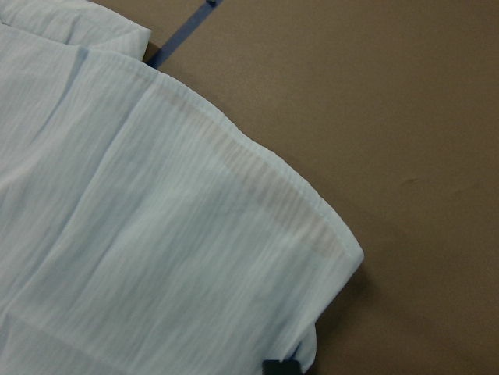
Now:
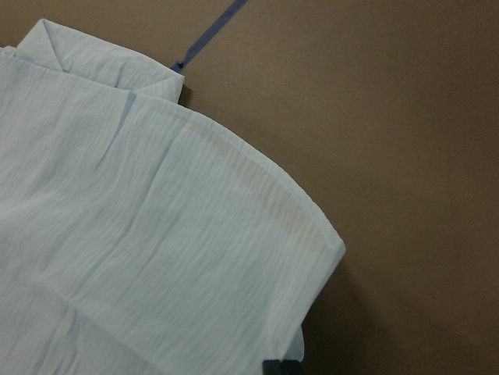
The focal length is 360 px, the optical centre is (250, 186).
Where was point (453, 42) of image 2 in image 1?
out of view
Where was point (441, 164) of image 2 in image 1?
out of view
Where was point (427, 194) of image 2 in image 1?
out of view
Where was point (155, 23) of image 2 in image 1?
out of view
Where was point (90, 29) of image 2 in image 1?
out of view
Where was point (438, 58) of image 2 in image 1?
out of view
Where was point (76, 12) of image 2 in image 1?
out of view
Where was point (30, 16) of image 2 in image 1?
out of view
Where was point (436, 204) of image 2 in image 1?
out of view
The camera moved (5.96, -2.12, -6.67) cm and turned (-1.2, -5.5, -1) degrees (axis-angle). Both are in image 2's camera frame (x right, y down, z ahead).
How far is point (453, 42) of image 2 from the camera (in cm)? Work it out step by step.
In image 1: out of view, so can't triangulate
Estimated depth ≈ 22.6 cm
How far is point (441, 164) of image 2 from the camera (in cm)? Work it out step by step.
In image 1: out of view, so can't triangulate
Estimated depth ≈ 20.8 cm
